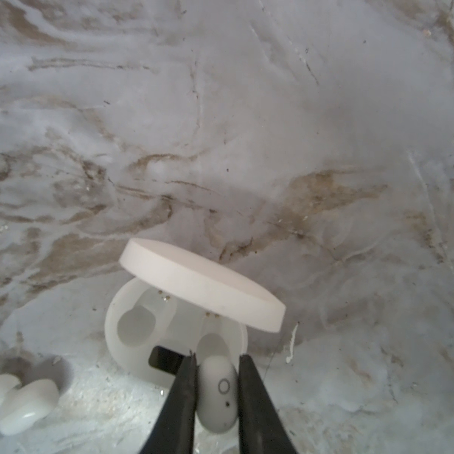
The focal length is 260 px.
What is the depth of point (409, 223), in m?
0.142
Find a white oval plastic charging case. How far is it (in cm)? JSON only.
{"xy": [182, 317], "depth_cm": 10.2}
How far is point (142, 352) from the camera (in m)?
0.101
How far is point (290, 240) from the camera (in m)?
0.131
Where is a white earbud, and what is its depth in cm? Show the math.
Position in the image: (20, 405)
Edges: (7, 374), (35, 421)
Size in pixels = √((35 − 7)² + (421 − 374)²) = 55 px
True size ≈ 2.2 cm
Distance = focal length × true size ÷ size in pixels = 260 × 2.2 ÷ 55 = 10.4 cm
